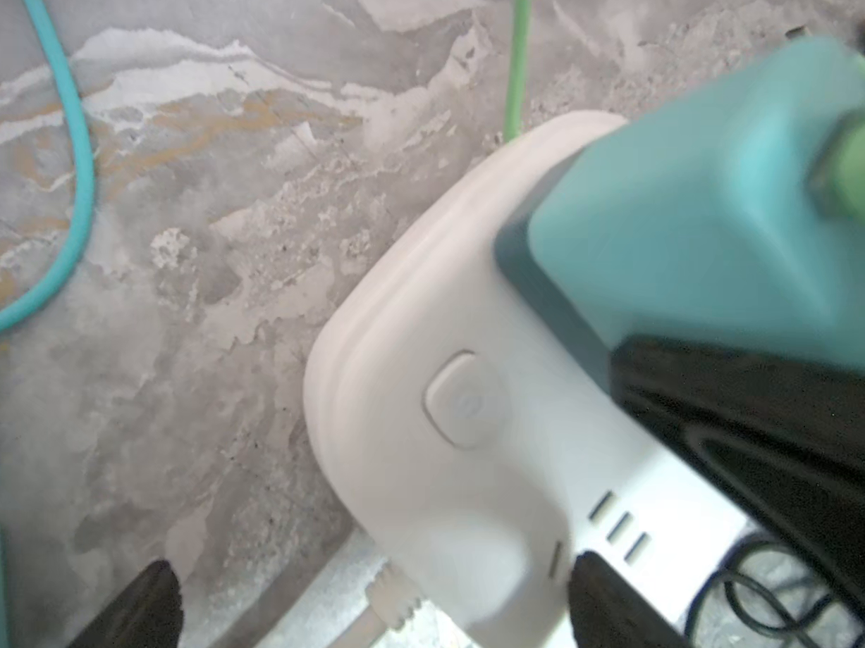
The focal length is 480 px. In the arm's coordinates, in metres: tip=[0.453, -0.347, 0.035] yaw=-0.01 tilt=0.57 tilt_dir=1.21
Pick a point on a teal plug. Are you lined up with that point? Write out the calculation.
Teal plug: at (697, 229)
Going straight down, the gripper lands at: (347, 535)
Offset right in the image ≈ 0.024 m
Offset up in the image ≈ 0.055 m
Image right, in the arm's axes = (cos(yaw), sin(yaw)) = (cos(-0.01), sin(-0.01)) = (1.000, -0.010)
Image up, in the arm's axes = (-sin(yaw), cos(yaw)) = (0.010, 1.000)
Move = offset right × image right + offset up × image up = 0.024 × (1.000, -0.010) + 0.055 × (0.010, 1.000) = (0.025, 0.055) m
Goal = tip + move = (0.453, -0.347) + (0.025, 0.055) = (0.478, -0.292) m
Length of the move = √(0.025² + 0.055²) = 0.060 m
Lined up (within 0.02 m)? 0.060 ≥ 0.02, so no
